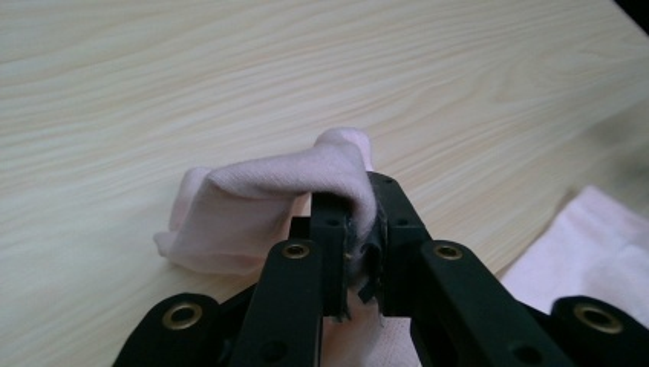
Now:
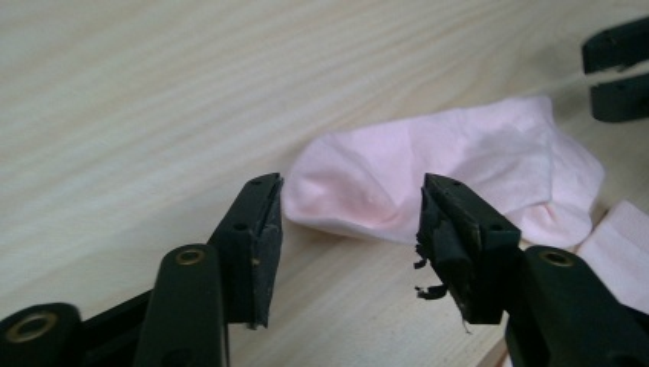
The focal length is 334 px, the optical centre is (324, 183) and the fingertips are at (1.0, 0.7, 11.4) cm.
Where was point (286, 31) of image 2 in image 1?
[327, 41]
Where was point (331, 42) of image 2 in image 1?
[360, 52]
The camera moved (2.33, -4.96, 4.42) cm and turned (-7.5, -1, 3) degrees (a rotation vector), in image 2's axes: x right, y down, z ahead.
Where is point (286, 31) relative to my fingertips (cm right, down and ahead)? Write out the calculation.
In image 1: (327, 41)
Lens distortion: small
Without the rotation = (327, 41) rotated by (7.5, 1, -3) degrees = (324, -14)
Shift in y = -14 - 31 = -45 px
Pixels from centre = -14 - 183 = -197 px
Depth = (focal length · move down - pixels from centre · move ahead) / shift = (334 · (-4.96) - (-197) · 4.42) / (-45) = (-1656.64 - (-870.74)) / (-45) = -785.9 / (-45) = 17.5 cm
Right of the camera = (x - centre x) · depth / focal length = (286 - 324) · 17.5 / 334 = -2.0 cm
Down from the camera = (y - centre y) · depth / focal length = (31 - 183) · 17.5 / 334 = -8.0 cm
Offset = (right, down, depth) - fingertips = (-2.0, -8.0, 17.5) - (1.0, 0.7, 11.4) = (-3.0, -8.7, 6.1) cm
Would closing now pinch that exact spot? no
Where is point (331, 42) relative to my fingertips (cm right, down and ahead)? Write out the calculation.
In image 1: (360, 52)
Lens distortion: small
Without the rotation = (360, 52) rotated by (7.5, 1, -3) degrees = (360, -4)
Shift in y = -4 - 42 = -46 px
Pixels from centre = -4 - 183 = -187 px
Depth = (focal length · move down - pixels from centre · move ahead) / shift = (334 · (-4.96) - (-187) · 4.42) / (-46) = (-1656.64 - (-826.54)) / (-46) = -830.1 / (-46) = 18.0 cm
Right of the camera = (x - centre x) · depth / focal length = (331 - 324) · 18.0 / 334 = 0.4 cm
Down from the camera = (y - centre y) · depth / focal length = (42 - 183) · 18.0 / 334 = -7.6 cm
Offset = (right, down, depth) - fingertips = (0.4, -7.6, 18.0) - (1.0, 0.7, 11.4) = (-0.6, -8.3, 6.6) cm
Would closing now pinch that exact spot? no
